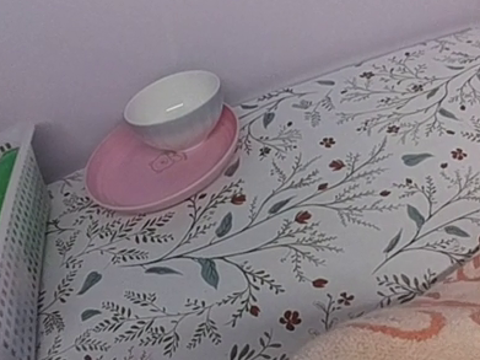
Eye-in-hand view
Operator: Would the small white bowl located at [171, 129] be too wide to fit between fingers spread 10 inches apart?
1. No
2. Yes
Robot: 1
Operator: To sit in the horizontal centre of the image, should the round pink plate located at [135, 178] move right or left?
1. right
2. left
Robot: 1
